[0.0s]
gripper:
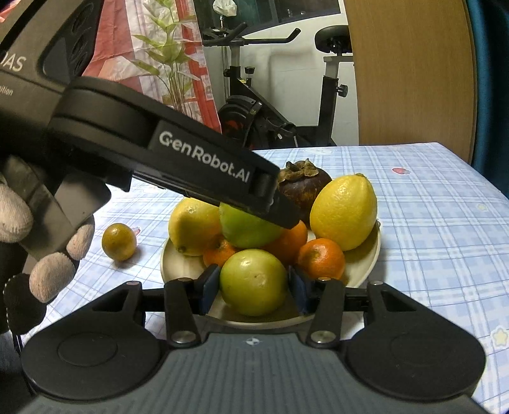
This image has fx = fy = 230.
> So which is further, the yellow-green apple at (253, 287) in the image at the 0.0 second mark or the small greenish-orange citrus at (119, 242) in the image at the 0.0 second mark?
The small greenish-orange citrus.
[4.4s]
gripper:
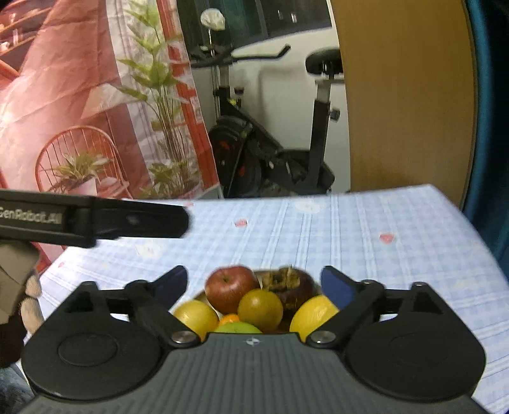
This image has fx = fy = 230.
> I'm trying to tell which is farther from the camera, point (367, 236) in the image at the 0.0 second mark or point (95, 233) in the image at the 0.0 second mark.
Point (95, 233) in the image at the 0.0 second mark.
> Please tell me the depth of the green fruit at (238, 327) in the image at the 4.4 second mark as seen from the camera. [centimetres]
17.2 centimetres.
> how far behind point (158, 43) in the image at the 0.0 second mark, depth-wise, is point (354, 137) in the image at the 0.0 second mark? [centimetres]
27.1 centimetres.
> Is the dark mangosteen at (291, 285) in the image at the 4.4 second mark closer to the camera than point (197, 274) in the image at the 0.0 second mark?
No.
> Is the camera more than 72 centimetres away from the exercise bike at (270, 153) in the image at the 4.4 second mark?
Yes.
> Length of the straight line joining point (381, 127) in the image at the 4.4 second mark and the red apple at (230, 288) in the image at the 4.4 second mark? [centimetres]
46.0 centimetres.
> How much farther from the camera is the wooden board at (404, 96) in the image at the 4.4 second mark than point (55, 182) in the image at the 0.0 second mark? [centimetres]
29.4 centimetres.
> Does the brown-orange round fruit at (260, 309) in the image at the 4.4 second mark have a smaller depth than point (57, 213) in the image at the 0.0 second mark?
No.
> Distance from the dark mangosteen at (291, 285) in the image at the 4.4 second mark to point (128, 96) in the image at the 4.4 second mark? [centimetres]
104.1 centimetres.
